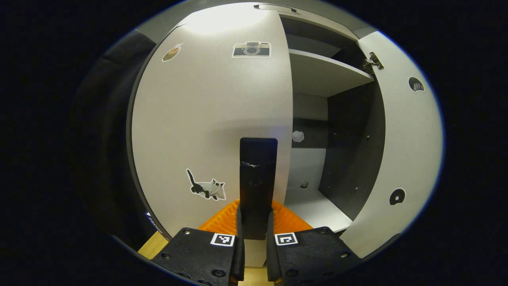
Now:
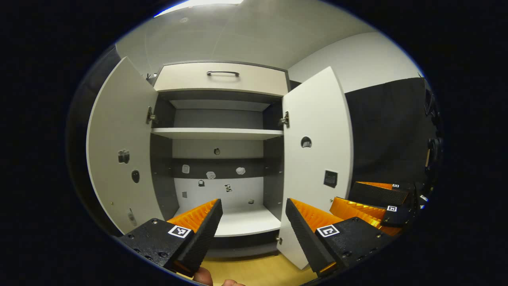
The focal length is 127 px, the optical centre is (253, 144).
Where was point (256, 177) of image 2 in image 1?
[315, 148]
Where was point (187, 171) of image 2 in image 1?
hidden
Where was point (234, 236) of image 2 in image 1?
hidden
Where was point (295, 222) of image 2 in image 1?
on the gripper
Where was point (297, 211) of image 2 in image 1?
on the gripper
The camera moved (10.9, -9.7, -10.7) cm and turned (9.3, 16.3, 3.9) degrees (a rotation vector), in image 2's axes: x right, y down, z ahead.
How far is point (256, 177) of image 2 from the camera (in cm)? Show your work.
Same point in image 1: (315, 148)
Lens distortion: too large to triangulate
Estimated depth ≈ 61.7 cm
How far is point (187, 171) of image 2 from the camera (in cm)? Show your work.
Same point in image 1: hidden, so can't triangulate
Estimated depth ≈ 52.5 cm
